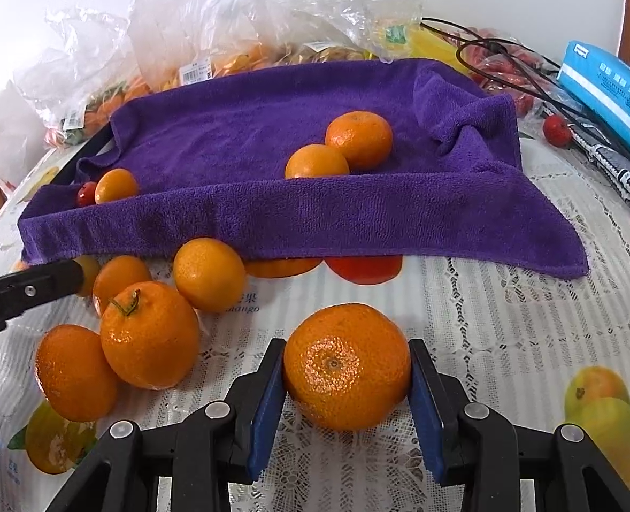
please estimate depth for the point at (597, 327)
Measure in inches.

4.3in.

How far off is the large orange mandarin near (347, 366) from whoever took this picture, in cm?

9.1cm.

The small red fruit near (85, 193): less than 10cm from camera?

No.

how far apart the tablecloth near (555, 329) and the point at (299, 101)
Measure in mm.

276mm.

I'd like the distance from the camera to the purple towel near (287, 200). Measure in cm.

14.7cm.

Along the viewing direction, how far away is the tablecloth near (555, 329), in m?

0.115m.

